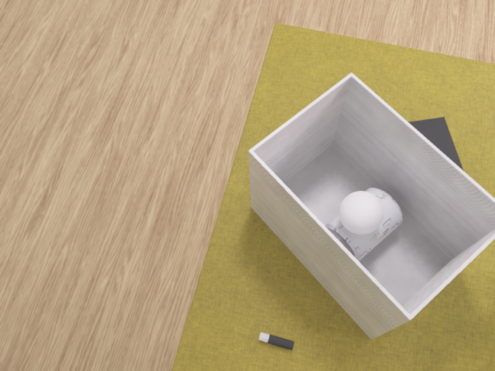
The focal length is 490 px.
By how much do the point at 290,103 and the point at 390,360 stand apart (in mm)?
499

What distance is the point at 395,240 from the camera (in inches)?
33.47

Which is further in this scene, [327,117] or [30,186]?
[30,186]

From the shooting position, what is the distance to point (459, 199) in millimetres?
703

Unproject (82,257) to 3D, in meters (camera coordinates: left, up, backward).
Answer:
(0.590, -0.259, -1.757)

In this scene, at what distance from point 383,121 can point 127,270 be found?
1.245m

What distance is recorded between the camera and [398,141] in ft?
2.415

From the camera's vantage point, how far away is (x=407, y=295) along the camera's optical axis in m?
0.813

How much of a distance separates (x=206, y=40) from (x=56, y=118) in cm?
70.9

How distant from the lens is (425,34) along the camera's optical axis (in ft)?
6.947

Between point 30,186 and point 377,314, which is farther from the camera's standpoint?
point 30,186

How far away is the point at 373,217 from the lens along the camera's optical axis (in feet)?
2.370

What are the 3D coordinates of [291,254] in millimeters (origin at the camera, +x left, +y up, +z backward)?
(-77, -119, -847)

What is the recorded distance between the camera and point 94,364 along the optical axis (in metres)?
1.613

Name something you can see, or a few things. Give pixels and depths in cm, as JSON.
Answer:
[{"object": "plug", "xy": [277, 341], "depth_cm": 78.0}]

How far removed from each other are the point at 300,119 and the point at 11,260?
4.722ft

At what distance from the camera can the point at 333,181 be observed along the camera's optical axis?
2.942ft
